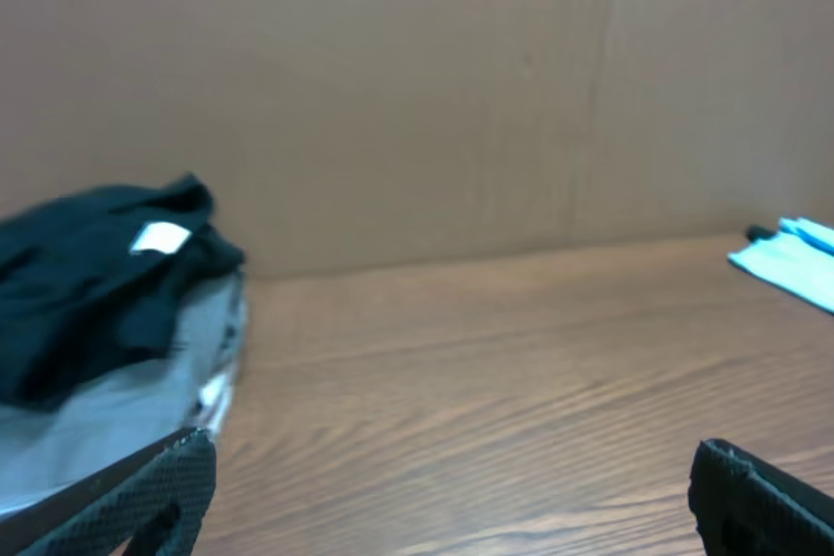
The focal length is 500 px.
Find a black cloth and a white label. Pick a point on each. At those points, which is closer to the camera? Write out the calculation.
Black cloth: pixel (68, 300), depth ≈ 32.7 cm
White label: pixel (164, 237), depth ≈ 36.5 cm
Depths: 32.7 < 36.5
Answer: black cloth
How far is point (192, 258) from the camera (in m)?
0.389
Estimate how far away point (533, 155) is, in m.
0.636
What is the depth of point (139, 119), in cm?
48.3
